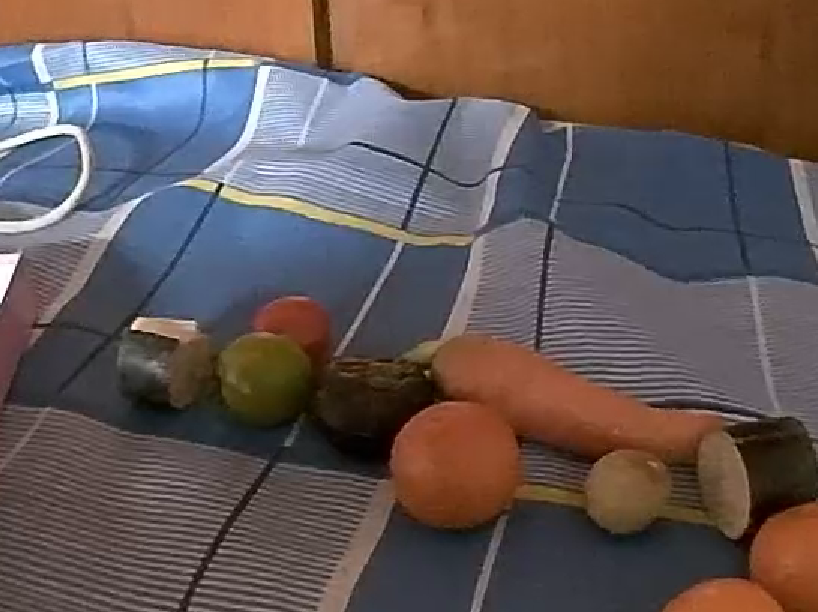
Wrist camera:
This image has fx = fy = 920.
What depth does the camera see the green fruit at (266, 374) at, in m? Maybe 0.303 m.
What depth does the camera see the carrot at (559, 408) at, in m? Maybe 0.306 m.
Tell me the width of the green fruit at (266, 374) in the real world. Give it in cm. 3.2 cm
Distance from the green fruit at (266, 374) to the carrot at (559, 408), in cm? Around 9.9 cm, point to point.
